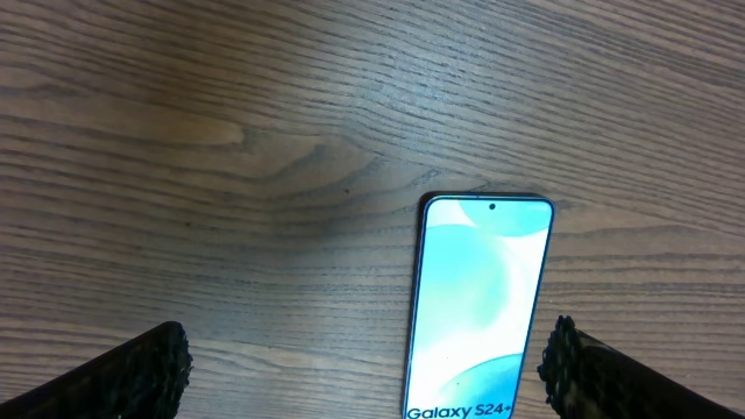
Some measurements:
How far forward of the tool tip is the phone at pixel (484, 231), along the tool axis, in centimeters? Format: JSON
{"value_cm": 11.0}

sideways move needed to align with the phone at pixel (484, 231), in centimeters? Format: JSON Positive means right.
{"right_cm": 6.1}

